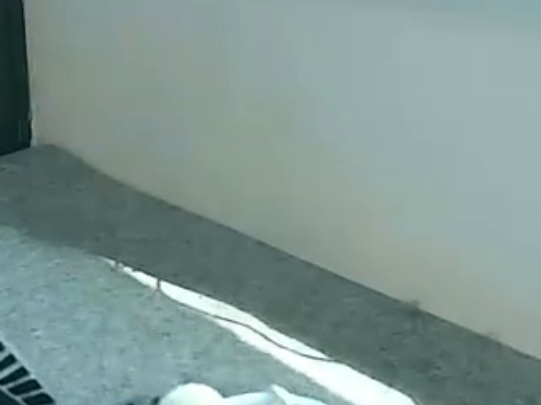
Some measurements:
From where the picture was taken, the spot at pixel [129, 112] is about 71.3cm away.
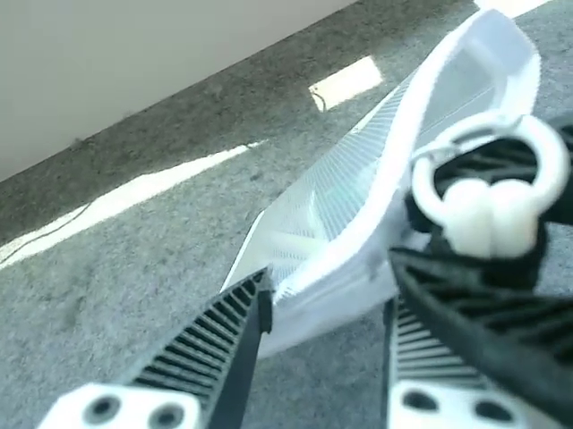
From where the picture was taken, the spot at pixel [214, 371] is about 9.0cm away.
